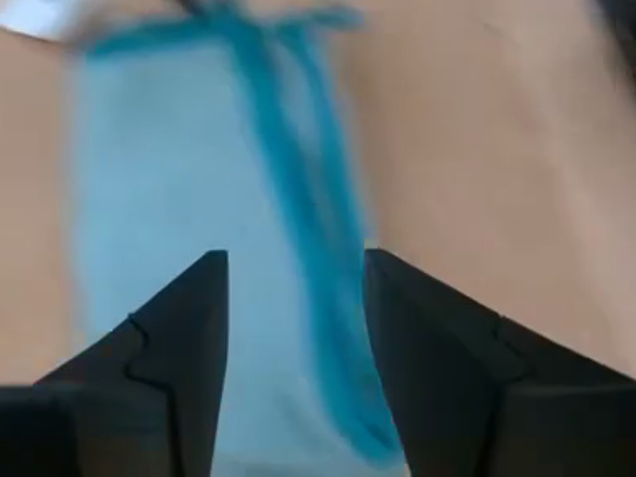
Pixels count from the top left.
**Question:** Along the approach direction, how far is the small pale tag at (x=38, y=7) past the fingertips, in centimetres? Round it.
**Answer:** 18 centimetres

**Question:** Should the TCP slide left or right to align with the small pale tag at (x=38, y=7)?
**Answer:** Left

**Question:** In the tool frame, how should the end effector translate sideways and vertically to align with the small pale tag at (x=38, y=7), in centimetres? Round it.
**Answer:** 11 centimetres to the left / 5 centimetres up

